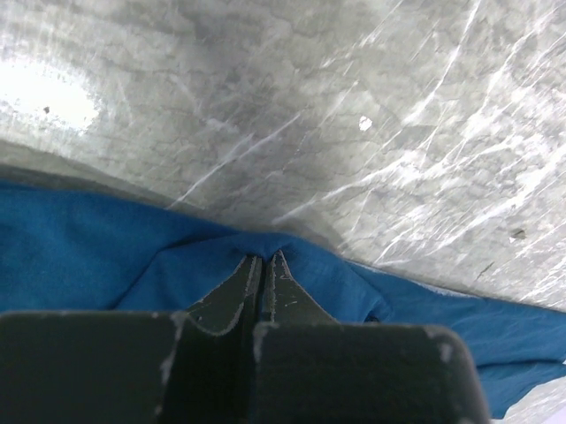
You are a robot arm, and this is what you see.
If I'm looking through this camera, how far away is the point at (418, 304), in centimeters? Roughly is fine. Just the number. 26
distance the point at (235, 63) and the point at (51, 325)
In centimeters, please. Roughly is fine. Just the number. 12
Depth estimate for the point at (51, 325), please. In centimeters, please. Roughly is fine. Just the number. 3
